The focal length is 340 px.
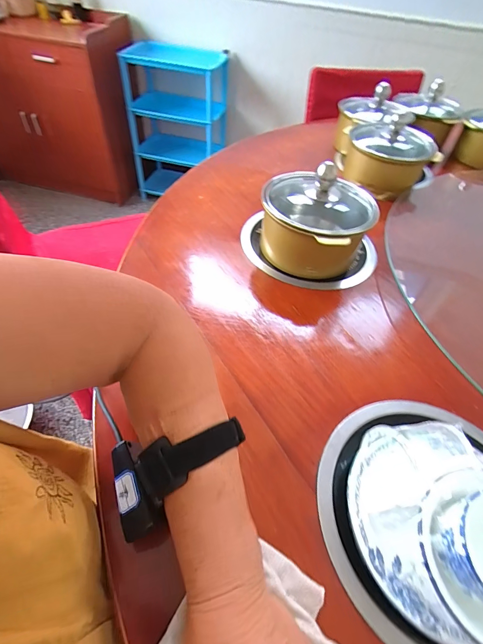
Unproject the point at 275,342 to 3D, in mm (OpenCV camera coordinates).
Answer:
(43, 25, 418)

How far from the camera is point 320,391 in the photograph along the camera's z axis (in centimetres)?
37.9

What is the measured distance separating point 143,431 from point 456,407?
1.148ft

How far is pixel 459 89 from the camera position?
1.570 meters

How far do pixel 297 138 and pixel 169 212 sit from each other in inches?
17.83

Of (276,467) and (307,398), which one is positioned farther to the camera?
(307,398)

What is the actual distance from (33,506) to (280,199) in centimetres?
47.3

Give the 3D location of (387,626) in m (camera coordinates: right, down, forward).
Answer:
(0.108, 0.227, 0.250)

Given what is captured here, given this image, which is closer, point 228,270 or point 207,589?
point 207,589

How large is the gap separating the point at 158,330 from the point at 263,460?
166mm

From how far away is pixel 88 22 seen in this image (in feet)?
4.931

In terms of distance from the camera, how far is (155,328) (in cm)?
24.7

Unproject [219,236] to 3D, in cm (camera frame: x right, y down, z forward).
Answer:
(-3.6, -13.9, 54.7)

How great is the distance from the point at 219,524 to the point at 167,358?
11.7cm

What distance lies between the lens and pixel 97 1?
1.319m

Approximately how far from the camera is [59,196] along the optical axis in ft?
6.341

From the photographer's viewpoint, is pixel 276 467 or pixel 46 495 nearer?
pixel 46 495

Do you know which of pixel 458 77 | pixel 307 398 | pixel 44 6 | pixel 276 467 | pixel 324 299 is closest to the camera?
pixel 276 467

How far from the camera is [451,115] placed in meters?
0.814

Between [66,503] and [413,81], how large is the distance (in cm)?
142.0

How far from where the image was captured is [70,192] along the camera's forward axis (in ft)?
6.348

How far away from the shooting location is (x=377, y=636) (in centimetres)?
24.7

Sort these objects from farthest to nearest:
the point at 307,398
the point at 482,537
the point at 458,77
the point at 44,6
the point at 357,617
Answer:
the point at 458,77 > the point at 44,6 > the point at 307,398 > the point at 357,617 > the point at 482,537
